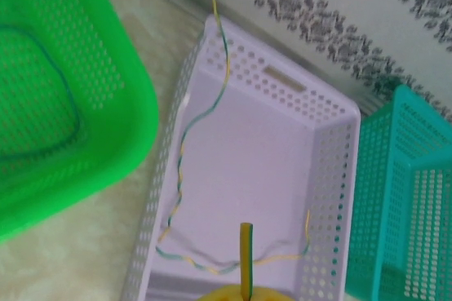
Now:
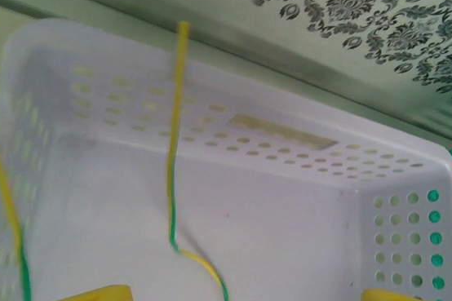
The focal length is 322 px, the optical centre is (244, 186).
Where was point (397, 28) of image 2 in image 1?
[343, 44]
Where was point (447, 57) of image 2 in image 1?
[367, 64]
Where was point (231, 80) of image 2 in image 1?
[269, 50]
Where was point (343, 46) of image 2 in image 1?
[316, 49]
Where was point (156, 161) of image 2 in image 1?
[220, 85]
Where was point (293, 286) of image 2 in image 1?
[275, 165]
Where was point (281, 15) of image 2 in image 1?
[287, 27]
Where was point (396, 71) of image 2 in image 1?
[342, 68]
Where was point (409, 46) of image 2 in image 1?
[348, 54]
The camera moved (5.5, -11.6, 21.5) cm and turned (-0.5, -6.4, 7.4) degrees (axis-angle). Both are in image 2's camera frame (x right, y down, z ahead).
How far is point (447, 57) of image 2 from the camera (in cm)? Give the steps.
Same point in image 1: (367, 64)
Lens distortion: small
With the camera's turn undone = (367, 64) rotated by (0.5, 6.4, -7.4) degrees = (392, 37)
Shift in x = 392 − 447 = -55 px
Pixels from centre = 392 − 244 = 148 px
Depth = (focal length × move right − pixels from centre × move ahead) ÷ shift = (322 × 5.5 − 148 × 21.5) ÷ (-55) = (1771 − 3182) ÷ (-55) = -1411 ÷ (-55) = 25.7 cm
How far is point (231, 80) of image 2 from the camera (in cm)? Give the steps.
Same point in image 1: (269, 50)
Lens distortion: small
With the camera's turn undone = (269, 50) rotated by (0.5, 6.4, -7.4) degrees = (287, 41)
Shift in x = 287 − 231 = 56 px
Pixels from centre = 287 − 244 = 43 px
Depth = (focal length × move right − pixels from centre × move ahead) ÷ shift = (322 × 5.5 − 43 × 21.5) ÷ 56 = (1771 − 924.5) ÷ 56 = 846.5 ÷ 56 = 15.1 cm
